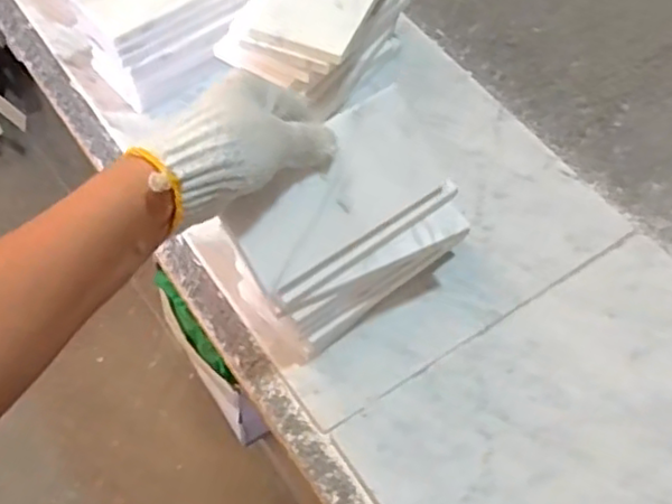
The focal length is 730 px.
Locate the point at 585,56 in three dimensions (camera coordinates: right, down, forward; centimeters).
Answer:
(23.7, -18.5, 72.9)

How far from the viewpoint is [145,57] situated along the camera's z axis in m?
0.620

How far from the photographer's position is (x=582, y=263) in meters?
0.583

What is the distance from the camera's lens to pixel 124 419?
1351mm

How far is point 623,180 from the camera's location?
0.645 m

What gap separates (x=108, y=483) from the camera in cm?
128.4

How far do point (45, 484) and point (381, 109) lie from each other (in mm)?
1103

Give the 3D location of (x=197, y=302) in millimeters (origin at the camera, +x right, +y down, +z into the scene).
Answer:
(-108, 41, 561)

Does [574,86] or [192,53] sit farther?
[574,86]

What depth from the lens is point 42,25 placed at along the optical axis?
71.1 centimetres

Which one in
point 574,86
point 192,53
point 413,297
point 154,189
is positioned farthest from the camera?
point 574,86

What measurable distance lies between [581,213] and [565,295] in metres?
0.084

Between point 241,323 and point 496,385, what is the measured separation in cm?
19.2

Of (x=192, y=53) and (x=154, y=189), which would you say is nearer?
(x=154, y=189)

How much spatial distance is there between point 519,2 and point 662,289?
1.142ft

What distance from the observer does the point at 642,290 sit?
0.573 m

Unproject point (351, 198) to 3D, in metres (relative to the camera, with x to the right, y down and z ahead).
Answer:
(0.009, -0.033, 0.475)

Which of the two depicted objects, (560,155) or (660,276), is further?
(560,155)

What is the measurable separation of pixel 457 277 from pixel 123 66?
323 millimetres

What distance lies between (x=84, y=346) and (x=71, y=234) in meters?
1.147

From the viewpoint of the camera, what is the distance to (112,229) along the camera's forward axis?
0.362 metres

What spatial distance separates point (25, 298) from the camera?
340mm

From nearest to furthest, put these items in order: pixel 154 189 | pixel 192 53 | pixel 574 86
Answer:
pixel 154 189 → pixel 192 53 → pixel 574 86
